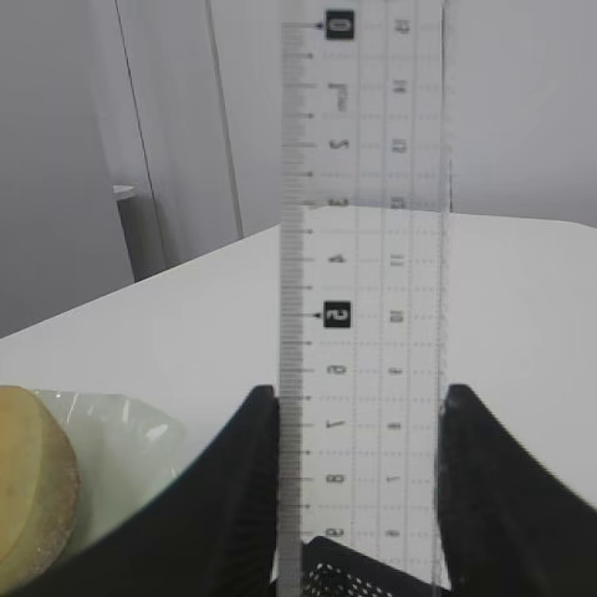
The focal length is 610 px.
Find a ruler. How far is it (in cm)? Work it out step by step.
Pixel: (362, 386)
Endpoints: (282, 297), (445, 299)
Size in the image = √((445 - 282)² + (299 - 297)²) = 163 px
Physical size ≈ 3.0 cm
Depth = focal length · physical size / size in the image = 610 · 3.0 / 163 = 11.2 cm
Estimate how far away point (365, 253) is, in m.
0.11
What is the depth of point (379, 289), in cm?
11.3
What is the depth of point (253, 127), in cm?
109.9
